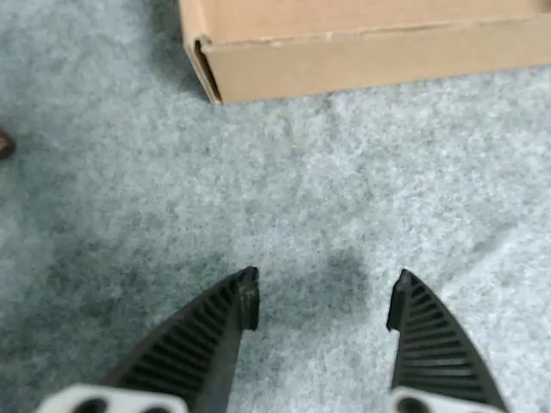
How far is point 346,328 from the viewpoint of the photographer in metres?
0.134

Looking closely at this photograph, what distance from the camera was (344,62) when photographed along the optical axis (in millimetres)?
120

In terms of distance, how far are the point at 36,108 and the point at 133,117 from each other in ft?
0.116

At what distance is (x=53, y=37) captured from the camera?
0.145 metres

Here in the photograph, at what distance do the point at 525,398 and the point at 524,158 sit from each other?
0.276ft

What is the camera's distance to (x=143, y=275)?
13.5cm

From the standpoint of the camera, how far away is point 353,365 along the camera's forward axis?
132 millimetres

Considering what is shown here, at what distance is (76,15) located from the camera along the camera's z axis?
14.6 centimetres

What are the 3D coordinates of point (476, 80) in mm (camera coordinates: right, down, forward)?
(72, -48, 147)

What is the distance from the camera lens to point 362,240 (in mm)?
138

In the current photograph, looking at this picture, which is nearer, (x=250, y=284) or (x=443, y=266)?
(x=250, y=284)

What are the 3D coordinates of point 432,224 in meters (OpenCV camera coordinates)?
(0.053, 0.006, 0.139)

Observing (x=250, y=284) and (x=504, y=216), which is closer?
(x=250, y=284)

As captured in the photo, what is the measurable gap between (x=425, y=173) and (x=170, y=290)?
0.327 feet

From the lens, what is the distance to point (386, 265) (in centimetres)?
13.7

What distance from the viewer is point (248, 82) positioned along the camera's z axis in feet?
0.415

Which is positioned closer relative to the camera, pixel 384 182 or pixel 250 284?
pixel 250 284

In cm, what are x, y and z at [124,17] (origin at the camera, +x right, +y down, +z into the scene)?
(-6.1, -7.1, 14.7)

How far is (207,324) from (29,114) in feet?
0.345

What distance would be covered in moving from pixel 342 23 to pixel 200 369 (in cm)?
12.6

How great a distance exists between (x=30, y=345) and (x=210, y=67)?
11.0cm
